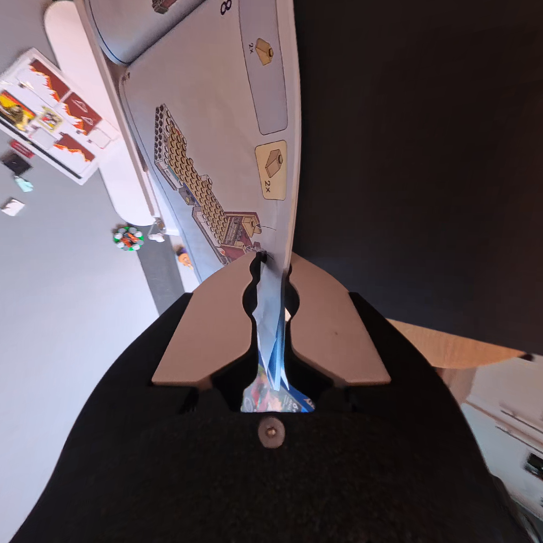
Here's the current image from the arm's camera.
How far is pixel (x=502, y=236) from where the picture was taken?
about 3.1 inches
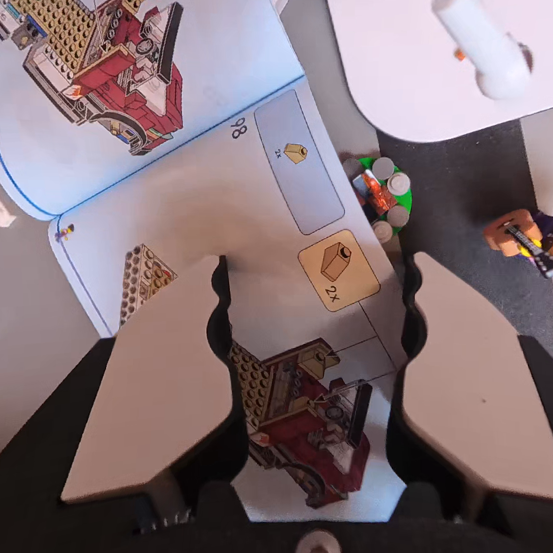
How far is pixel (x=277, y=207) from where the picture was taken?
about 5.5 inches
